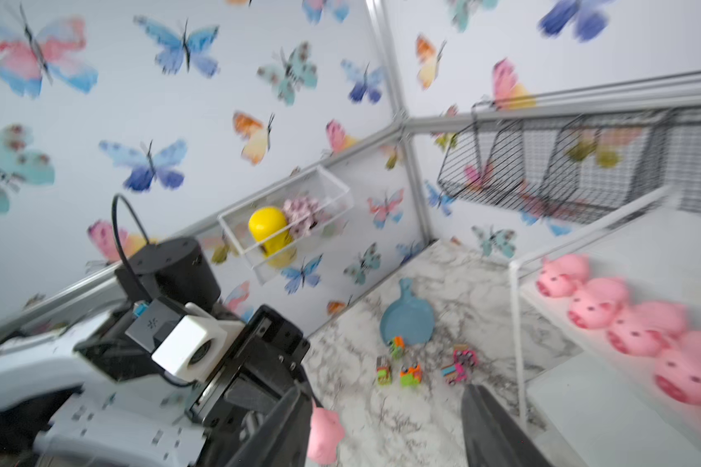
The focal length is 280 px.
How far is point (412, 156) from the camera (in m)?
0.889
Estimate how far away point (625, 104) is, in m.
0.415
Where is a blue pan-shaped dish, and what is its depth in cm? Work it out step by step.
Position in the image: (408, 317)
Opposite edges: (385, 311), (432, 311)
Span in the image = 432 - 385 = 47 px
Actual span ≈ 13.0 cm
Distance from the camera = focal length × actual span / span in the image = 280 × 13.0 / 47 = 77.4 cm
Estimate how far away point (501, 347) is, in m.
0.598
